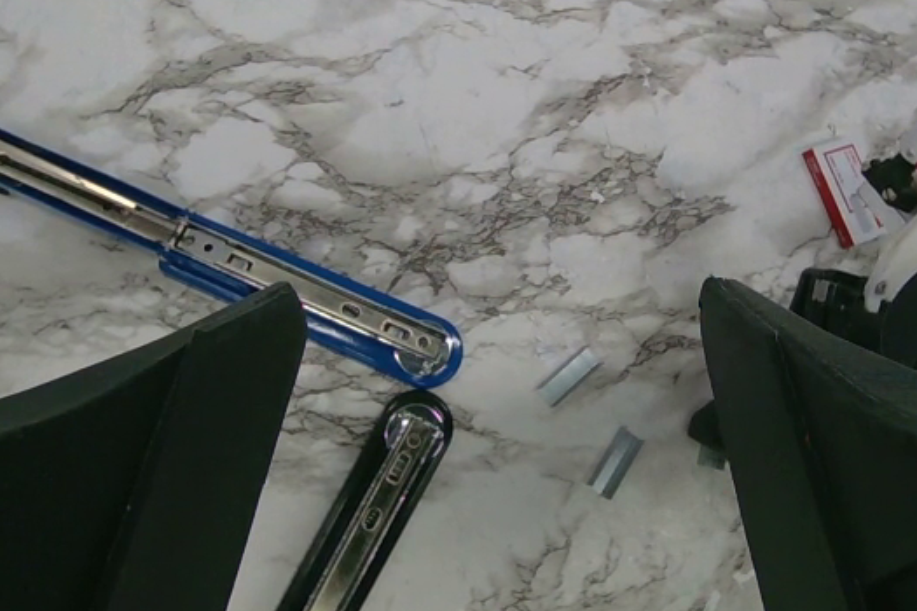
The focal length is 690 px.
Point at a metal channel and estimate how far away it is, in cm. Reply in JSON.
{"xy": [327, 301], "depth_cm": 32.3}
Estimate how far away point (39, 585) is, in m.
0.070
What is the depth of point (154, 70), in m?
0.353
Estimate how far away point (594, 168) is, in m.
0.408
